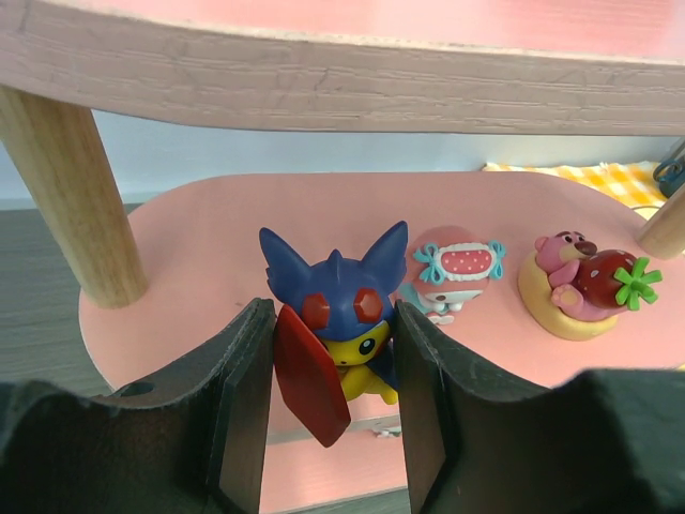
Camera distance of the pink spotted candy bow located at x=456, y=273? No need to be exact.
8 inches.
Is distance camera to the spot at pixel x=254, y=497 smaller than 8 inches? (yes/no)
Yes.
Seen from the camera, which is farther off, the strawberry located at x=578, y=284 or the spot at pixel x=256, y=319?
The strawberry located at x=578, y=284.
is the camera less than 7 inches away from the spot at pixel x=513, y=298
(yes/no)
No.
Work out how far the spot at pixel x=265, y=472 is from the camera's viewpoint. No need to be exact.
13 inches.
